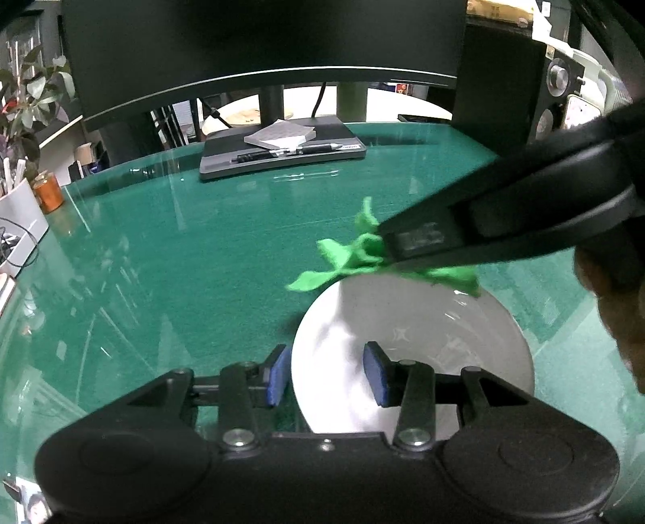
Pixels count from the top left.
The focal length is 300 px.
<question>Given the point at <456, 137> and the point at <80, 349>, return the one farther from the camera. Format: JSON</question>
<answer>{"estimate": "point at <456, 137>"}</answer>
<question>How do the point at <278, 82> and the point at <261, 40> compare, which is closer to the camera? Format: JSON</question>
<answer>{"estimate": "point at <261, 40>"}</answer>
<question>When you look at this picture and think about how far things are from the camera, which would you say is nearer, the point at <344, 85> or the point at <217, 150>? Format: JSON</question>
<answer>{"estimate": "point at <217, 150>"}</answer>
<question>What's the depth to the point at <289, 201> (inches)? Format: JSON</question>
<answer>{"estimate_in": 12.0}</answer>
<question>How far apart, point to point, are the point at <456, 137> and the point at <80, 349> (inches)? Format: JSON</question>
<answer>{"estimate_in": 24.9}</answer>
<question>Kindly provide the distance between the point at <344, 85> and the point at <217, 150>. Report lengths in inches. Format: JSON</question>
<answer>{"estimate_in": 14.6}</answer>
